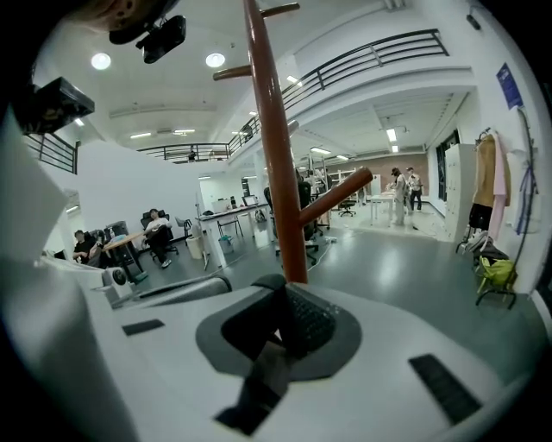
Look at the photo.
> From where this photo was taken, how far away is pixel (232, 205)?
2.37 m
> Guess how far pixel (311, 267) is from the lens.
1.57 m
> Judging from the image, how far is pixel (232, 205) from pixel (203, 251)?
1.08 m
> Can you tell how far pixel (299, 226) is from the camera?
0.14 m
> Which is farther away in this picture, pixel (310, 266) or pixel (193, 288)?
Pixel (310, 266)
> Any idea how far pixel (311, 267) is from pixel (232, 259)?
1.38 m
